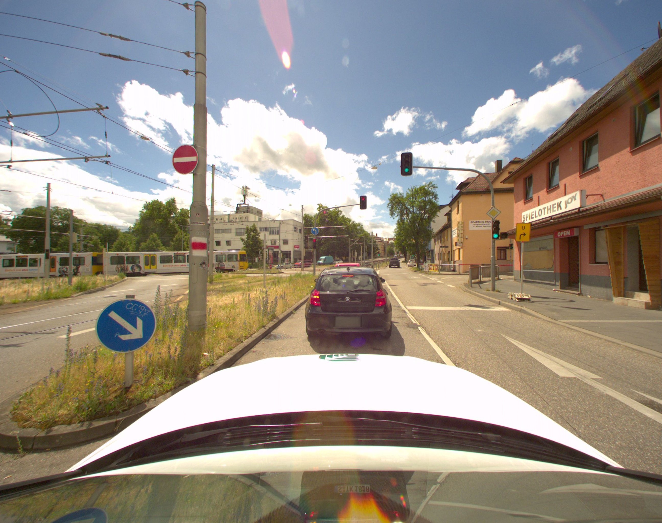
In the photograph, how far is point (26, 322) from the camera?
656cm

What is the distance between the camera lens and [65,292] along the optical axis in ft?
37.5

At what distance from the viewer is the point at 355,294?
438 centimetres

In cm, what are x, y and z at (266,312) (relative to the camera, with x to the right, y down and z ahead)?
(-167, 125, 596)

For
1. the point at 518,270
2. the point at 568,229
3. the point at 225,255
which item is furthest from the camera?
the point at 225,255

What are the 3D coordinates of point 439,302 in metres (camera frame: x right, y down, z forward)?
(3.76, 1.53, 8.96)

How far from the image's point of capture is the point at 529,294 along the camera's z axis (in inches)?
387

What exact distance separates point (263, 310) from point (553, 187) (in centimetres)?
1383

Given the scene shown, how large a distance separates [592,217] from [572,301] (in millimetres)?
2992

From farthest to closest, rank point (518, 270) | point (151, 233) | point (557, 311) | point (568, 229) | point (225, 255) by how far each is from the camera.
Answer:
1. point (151, 233)
2. point (225, 255)
3. point (518, 270)
4. point (568, 229)
5. point (557, 311)

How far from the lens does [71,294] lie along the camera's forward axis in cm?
1152

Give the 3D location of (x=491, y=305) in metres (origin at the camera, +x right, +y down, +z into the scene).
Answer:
(5.16, 1.49, 8.18)

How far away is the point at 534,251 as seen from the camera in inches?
522

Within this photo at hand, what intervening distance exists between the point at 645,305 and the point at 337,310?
30.2ft

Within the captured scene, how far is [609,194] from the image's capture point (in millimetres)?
8522

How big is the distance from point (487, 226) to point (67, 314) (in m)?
30.5

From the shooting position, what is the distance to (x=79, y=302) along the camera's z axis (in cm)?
994

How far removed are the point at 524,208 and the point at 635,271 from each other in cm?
722

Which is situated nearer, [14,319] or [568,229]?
[14,319]

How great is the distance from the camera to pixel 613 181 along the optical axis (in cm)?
840

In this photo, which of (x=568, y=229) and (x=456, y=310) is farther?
(x=568, y=229)

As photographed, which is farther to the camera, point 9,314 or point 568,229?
point 568,229

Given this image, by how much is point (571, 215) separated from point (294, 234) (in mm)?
63897
